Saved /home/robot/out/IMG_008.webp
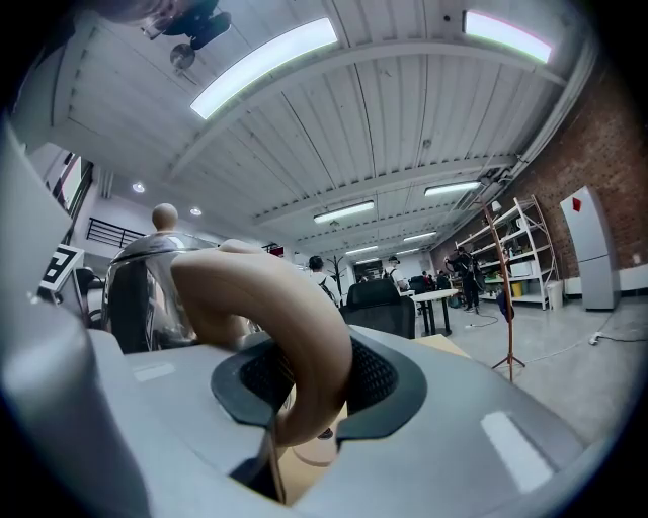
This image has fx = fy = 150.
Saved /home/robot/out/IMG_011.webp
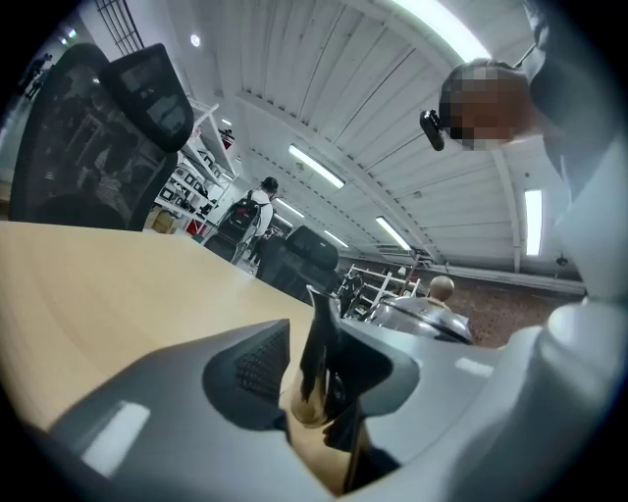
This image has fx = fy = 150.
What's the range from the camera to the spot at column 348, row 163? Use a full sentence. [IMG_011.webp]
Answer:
The range from the camera to the spot at column 348, row 163 is 176 cm.
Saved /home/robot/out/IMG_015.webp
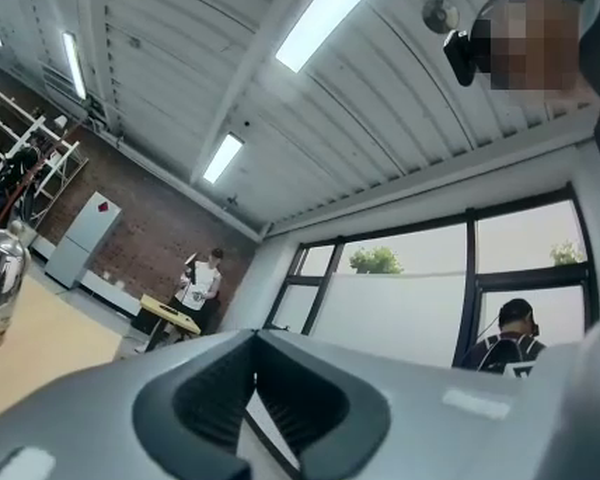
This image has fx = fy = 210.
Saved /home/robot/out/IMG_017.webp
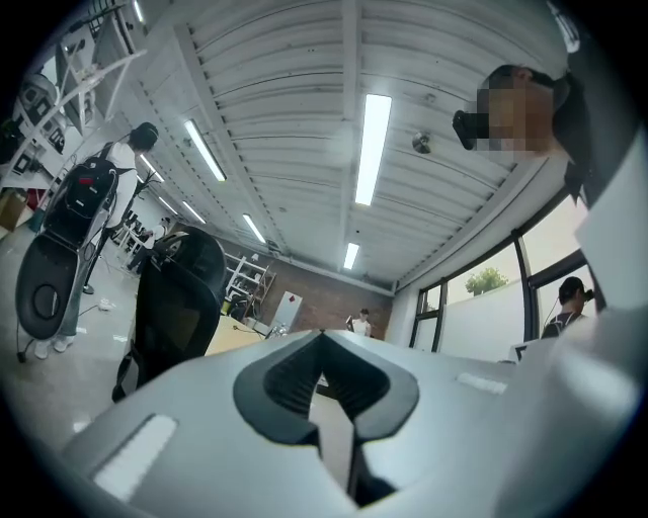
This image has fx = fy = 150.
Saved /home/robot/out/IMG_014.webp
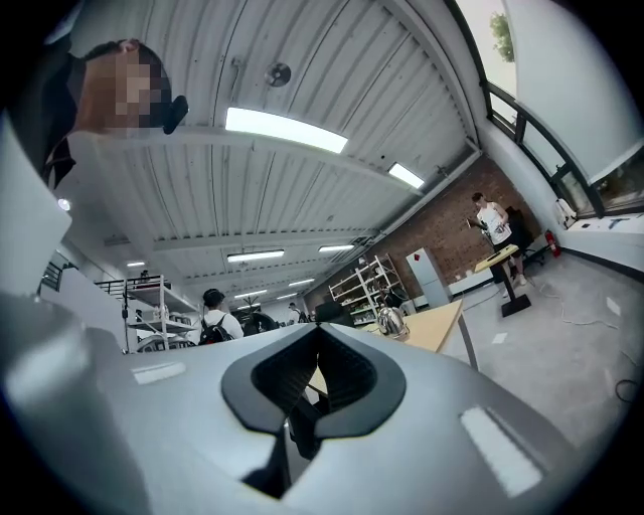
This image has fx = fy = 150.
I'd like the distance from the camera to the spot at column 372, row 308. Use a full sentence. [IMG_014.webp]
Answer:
Measured from the camera, the spot at column 372, row 308 is 358 cm away.
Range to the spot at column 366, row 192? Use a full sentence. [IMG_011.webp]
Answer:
The depth at the spot at column 366, row 192 is 218 cm.
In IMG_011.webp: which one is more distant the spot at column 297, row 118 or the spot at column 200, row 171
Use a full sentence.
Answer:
Of the spot at column 297, row 118 and the spot at column 200, row 171, the more remote from the camera is the spot at column 200, row 171.
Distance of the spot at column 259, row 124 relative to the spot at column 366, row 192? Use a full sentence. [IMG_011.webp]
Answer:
Going straight from the spot at column 366, row 192 to the spot at column 259, row 124 covers 206 cm.
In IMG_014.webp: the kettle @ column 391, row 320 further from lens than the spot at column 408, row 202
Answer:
no
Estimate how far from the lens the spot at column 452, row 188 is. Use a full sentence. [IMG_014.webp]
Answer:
Along the camera's viewing axis, the spot at column 452, row 188 is 231 cm out.
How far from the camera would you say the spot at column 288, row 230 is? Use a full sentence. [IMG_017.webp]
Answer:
In camera coordinates, the spot at column 288, row 230 has a depth of 299 cm.
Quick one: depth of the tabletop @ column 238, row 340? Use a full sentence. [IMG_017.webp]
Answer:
The camera is separated from the tabletop @ column 238, row 340 by 72 cm.
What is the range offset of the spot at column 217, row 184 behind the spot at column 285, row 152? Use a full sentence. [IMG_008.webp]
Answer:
Taking the spot at column 285, row 152 as the reference, the spot at column 217, row 184 is farther away by 21 cm.
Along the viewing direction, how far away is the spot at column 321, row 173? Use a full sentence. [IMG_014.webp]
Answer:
The range from the camera to the spot at column 321, row 173 is 169 cm.
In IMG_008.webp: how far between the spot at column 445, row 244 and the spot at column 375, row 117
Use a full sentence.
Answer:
As the crow flies, the spot at column 445, row 244 to the spot at column 375, row 117 is 391 cm.
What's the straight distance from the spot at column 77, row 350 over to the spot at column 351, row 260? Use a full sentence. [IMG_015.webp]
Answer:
The Euclidean distance from the spot at column 77, row 350 to the spot at column 351, row 260 measures 224 cm.
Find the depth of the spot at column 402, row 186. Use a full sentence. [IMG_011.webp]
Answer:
Measured from the camera, the spot at column 402, row 186 is 167 cm away.
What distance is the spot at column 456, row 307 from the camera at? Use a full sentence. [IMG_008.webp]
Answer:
From the lens, the spot at column 456, row 307 is about 281 cm away.
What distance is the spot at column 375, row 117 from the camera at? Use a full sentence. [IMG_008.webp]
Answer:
The depth of the spot at column 375, row 117 is 107 cm.
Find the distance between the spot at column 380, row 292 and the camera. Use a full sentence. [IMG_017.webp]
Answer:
The camera's distance to the spot at column 380, row 292 comes out to 345 cm.
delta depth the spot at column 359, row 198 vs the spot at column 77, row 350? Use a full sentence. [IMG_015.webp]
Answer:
The additional distance from the camera to the spot at column 359, row 198, beyond the spot at column 77, row 350, is 174 cm.
